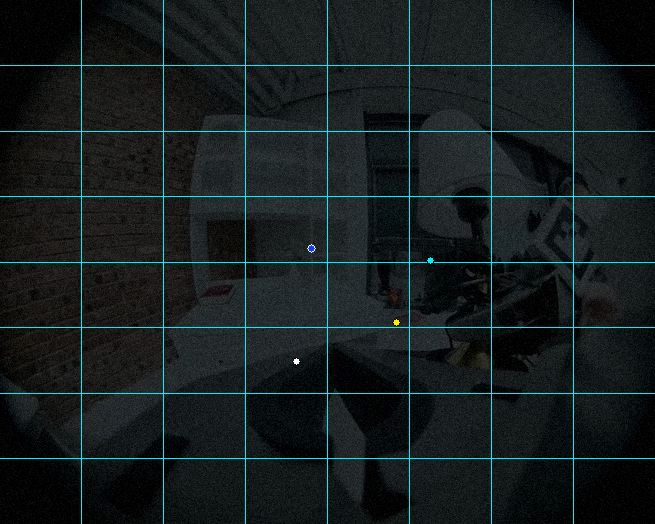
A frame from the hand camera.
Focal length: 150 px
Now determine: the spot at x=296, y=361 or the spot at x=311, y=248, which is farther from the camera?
The spot at x=311, y=248

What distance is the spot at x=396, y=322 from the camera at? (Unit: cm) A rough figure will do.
~130 centimetres

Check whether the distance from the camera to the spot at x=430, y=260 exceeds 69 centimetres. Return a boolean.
True

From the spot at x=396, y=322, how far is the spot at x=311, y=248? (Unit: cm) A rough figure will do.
~103 centimetres

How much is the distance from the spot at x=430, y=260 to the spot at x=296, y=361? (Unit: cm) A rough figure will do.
~177 centimetres

